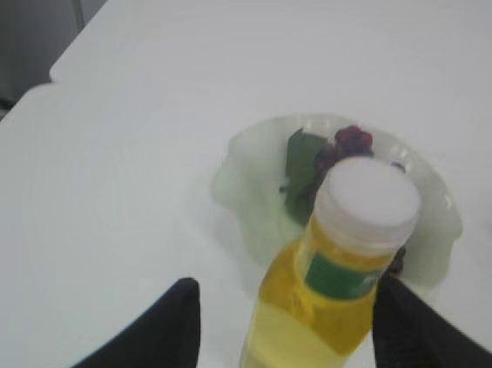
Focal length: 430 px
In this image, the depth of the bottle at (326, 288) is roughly 198 millimetres.
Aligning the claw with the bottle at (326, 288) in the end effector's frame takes 20 millimetres right and 39 millimetres down.
